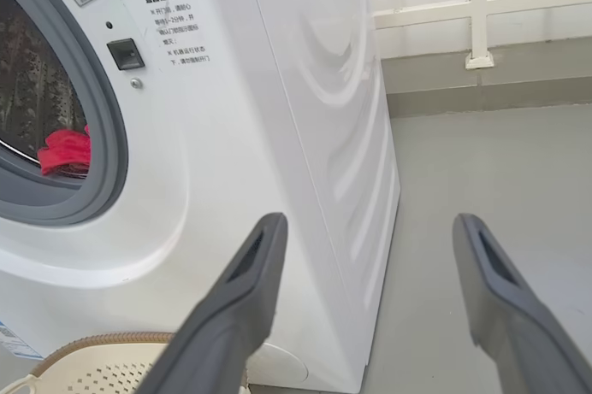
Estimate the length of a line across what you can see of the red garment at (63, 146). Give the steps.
True size ≈ 5.5 cm
Edges: (62, 130), (66, 173)
Size in pixels = √((66 - 62)² + (173 - 130)²) = 43 px
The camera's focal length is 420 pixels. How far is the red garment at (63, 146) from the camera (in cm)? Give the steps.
Depth = focal length · true size / size in pixels = 420 · 5.5 / 43 = 53.7 cm
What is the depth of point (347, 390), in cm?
53.0
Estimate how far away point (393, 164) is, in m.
0.820
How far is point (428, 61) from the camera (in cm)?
126.5
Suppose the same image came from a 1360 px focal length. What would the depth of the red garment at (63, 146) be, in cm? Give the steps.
Depth = focal length · true size / size in pixels = 1360 · 5.5 / 43 = 174.0 cm
